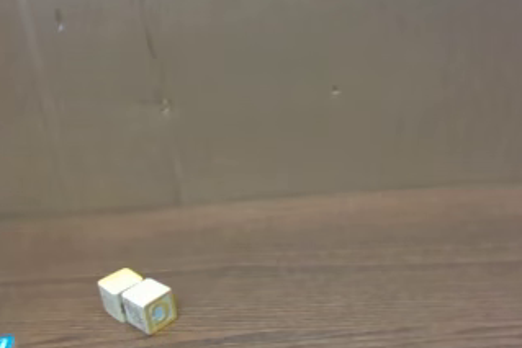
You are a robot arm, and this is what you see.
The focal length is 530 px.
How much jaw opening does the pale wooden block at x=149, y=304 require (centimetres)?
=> 4.3
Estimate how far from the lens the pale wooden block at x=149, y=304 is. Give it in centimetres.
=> 42.2
